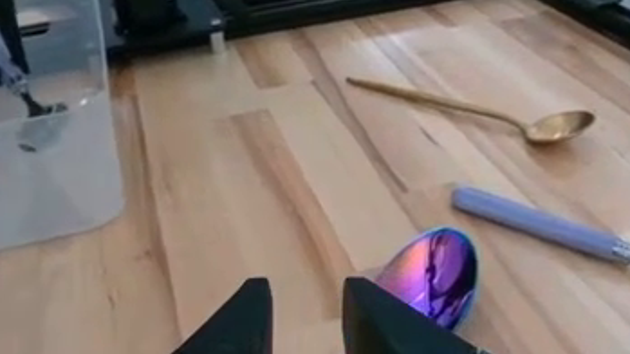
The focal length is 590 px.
If the image were flipped left-to-right, on which side of the iridescent purple spoon at (430, 275) would the gold spoon at (560, 129) be, left or right? -> left
With respect to the gold spoon at (560, 129), does a leftward slide of the gripper in the camera image move it away from it or toward it? -> away from it
Does the left side of the frame lie nearer to the iridescent purple spoon at (430, 275) than the right side does? -> no
